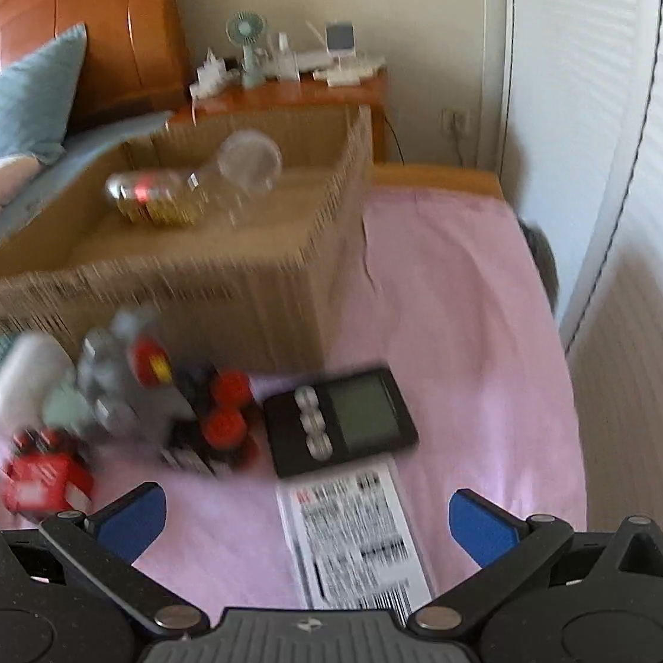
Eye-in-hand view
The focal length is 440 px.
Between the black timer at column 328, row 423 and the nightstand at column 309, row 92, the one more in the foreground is the black timer.
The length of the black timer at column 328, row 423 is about 7 centimetres.
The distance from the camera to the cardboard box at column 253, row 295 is 19 centimetres.
